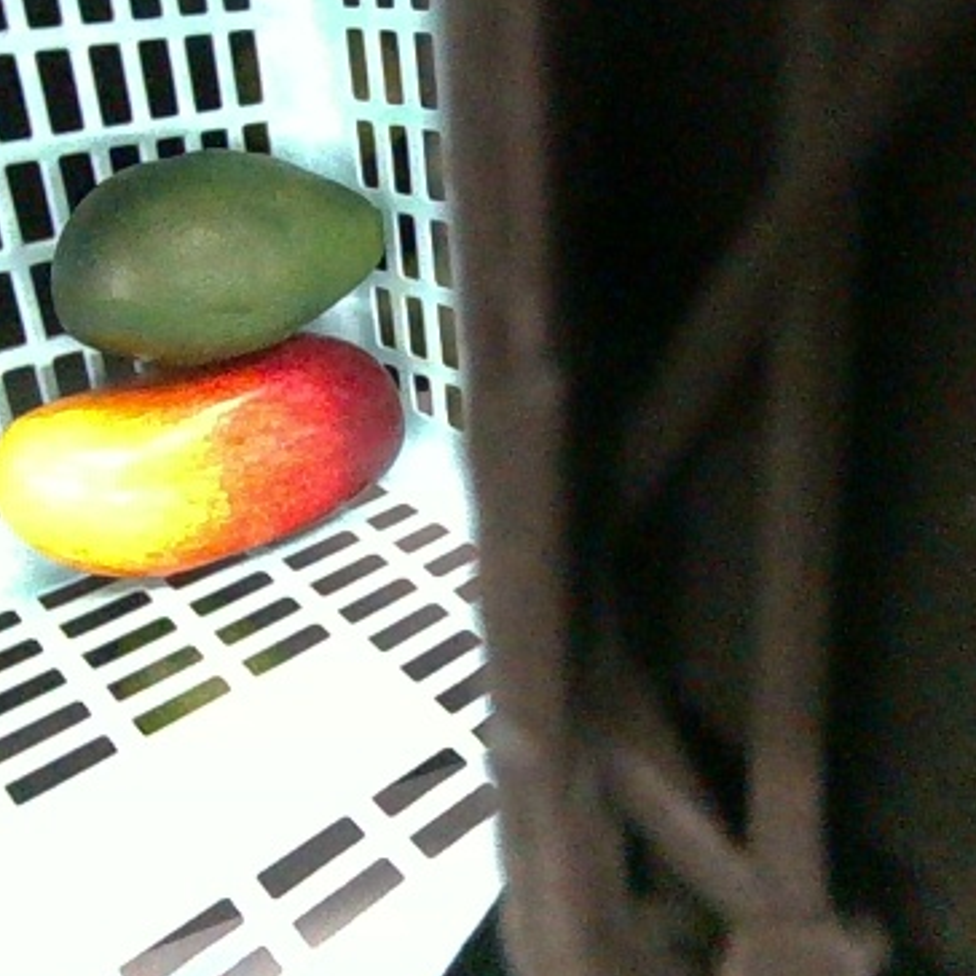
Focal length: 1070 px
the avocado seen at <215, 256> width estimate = 0.06 metres
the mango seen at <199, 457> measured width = 0.05 metres
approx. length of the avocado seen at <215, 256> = 0.09 metres
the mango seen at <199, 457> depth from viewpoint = 0.28 metres
